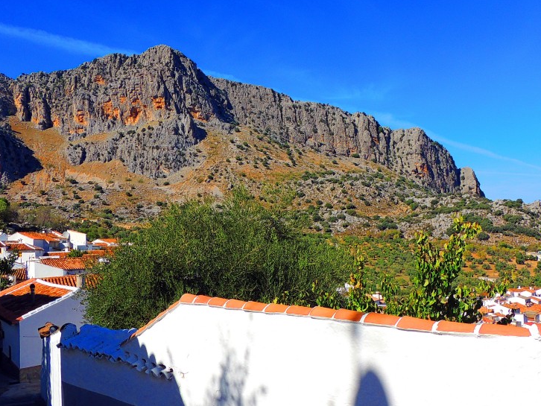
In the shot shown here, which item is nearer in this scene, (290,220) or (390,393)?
(390,393)

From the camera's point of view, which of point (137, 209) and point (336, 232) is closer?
point (336, 232)

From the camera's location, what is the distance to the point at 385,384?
3.48 metres

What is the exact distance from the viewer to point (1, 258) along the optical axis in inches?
1490

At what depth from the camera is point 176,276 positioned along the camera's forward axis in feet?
30.3

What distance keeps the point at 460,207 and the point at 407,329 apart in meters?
64.2

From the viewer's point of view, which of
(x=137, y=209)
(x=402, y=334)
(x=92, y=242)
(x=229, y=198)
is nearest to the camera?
(x=402, y=334)

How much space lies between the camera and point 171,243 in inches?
370

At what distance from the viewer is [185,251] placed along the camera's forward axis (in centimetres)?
920

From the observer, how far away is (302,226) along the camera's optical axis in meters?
11.5

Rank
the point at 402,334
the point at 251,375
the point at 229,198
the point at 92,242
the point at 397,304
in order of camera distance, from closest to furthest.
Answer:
the point at 402,334
the point at 251,375
the point at 397,304
the point at 229,198
the point at 92,242

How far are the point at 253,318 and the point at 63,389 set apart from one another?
4496 mm

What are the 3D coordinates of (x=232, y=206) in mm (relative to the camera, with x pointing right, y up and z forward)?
(-819, -88, 10777)

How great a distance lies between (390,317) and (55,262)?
30.8 metres

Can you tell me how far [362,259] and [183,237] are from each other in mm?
3952

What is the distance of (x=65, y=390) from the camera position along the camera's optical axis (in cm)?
729

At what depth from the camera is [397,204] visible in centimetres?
7456

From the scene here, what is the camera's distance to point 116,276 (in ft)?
33.3

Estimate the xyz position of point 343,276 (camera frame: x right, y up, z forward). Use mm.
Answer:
(1493, -1492, 10206)

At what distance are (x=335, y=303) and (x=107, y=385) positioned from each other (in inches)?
132

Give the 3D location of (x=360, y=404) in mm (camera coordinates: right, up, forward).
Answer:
(655, -1474, 3631)

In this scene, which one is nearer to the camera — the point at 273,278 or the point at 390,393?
the point at 390,393

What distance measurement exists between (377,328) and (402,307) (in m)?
2.55
